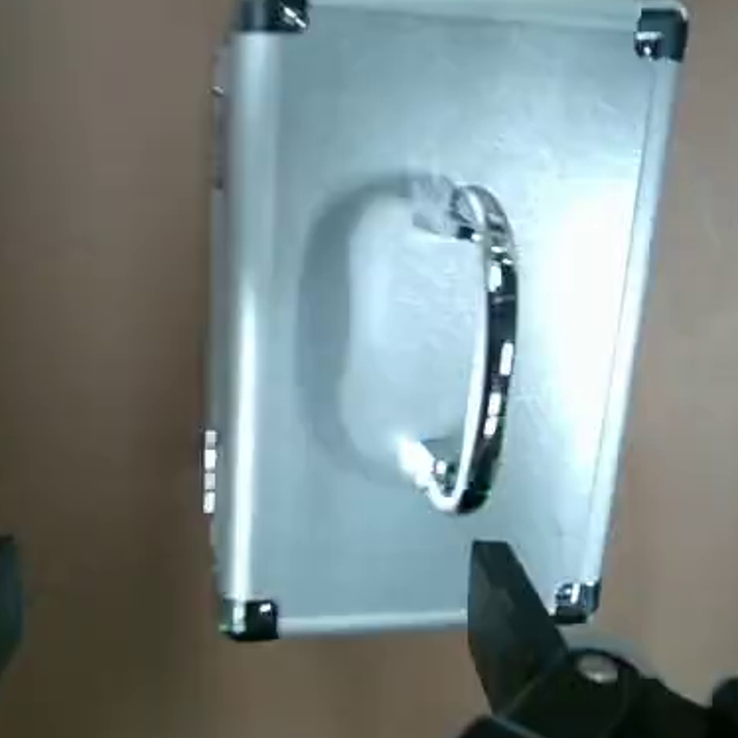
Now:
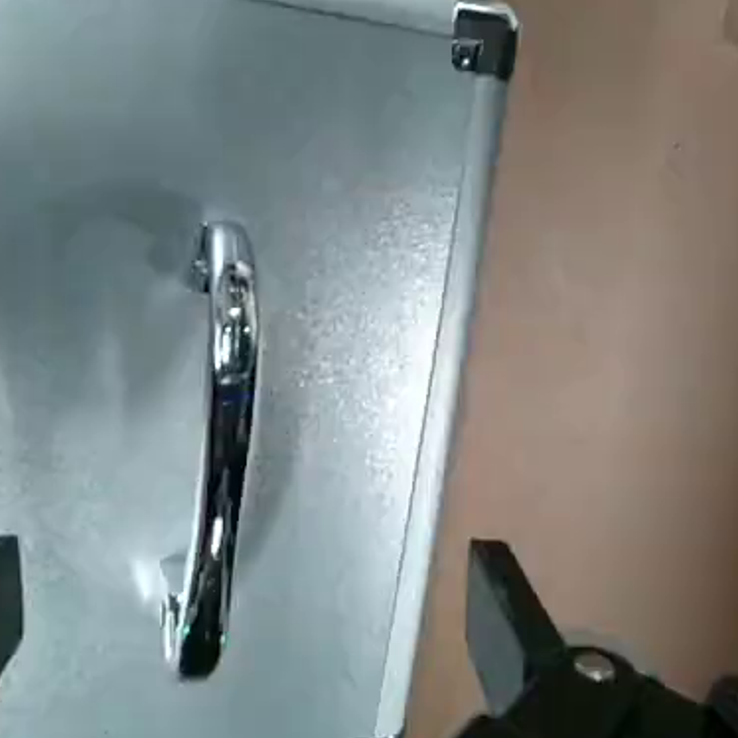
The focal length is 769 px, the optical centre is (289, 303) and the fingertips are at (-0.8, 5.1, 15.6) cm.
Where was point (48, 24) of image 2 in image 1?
[344, 54]
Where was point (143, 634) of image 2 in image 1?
[407, 496]
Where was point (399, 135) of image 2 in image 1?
[594, 112]
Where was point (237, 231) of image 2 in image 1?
[484, 193]
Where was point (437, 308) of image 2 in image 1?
[625, 252]
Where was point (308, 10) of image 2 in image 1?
[527, 24]
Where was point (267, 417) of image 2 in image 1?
[519, 328]
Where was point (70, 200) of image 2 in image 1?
[356, 178]
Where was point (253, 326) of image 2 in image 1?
[513, 259]
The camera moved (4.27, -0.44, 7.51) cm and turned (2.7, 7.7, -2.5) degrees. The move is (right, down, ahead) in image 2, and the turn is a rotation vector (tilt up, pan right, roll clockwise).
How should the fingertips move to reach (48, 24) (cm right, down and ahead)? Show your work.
Same point in image 1: (344, 54)
Lens distortion: small
Without the rotation = (344, 54) rotated by (-2.7, -7.7, 2.5) degrees = (250, 94)
Disparity in x = 250 - 48 = 202 px
Pixels from centre = 250 - 289 = -39 px
Depth = (focal length * move right - pixels from centre * move ahead) / disparity = (769 * 4.27 - (-39) * 7.51) / 202 = (3283.63 - (-292.89)) / 202 = 3576.52 / 202 = 17.7 cm
Right of the camera = (x - centre x) * depth / focal length = (48 - 289) * 17.7 / 769 = -5.5 cm
Down from the camera = (y - centre y) * depth / focal length = (24 - 303) * 17.7 / 769 = -6.4 cm
From the fingertips = (right, down, depth) - fingertips = (-5.5, -6.4, 17.7) - (-0.8, 5.1, 15.6) = (-4.7, -11.5, 2.1) cm
Would closing now pinch that exact spot? no
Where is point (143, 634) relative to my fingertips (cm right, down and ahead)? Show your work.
Same point in image 1: (407, 496)
Lens distortion: small
Without the rotation = (407, 496) rotated by (-2.7, -7.7, 2.5) degrees = (294, 535)
Disparity in x = 294 - 143 = 151 px
Pixels from centre = 294 - 289 = 5 px
Depth = (focal length * move right - pixels from centre * move ahead) / disparity = (769 * 4.27 - 5 * 7.51) / 151 = (3283.63 - 37.55) / 151 = 3246.08 / 151 = 21.5 cm
Right of the camera = (x - centre x) * depth / focal length = (143 - 289) * 21.5 / 769 = -4.1 cm
Down from the camera = (y - centre y) * depth / focal length = (634 - 303) * 21.5 / 769 = 9.3 cm
From the fingertips = (right, down, depth) - fingertips = (-4.1, 9.3, 21.5) - (-0.8, 5.1, 15.6) = (-3.3, 4.2, 5.9) cm
Would closing now pinch that exact spot? no
